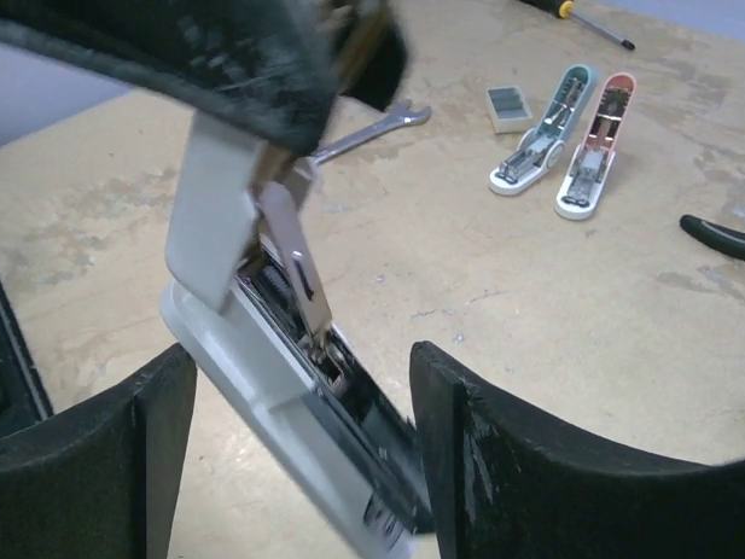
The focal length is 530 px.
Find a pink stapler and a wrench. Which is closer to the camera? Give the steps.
Pink stapler: pixel (597, 151), depth ≈ 39.3 cm
Wrench: pixel (368, 132), depth ≈ 48.0 cm
Comparison: 39.3 < 48.0
Answer: pink stapler
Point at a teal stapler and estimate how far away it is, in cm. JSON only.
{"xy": [542, 134], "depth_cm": 42.0}
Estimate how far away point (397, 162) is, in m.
0.45
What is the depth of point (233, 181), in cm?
10.6
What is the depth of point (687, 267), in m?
0.34
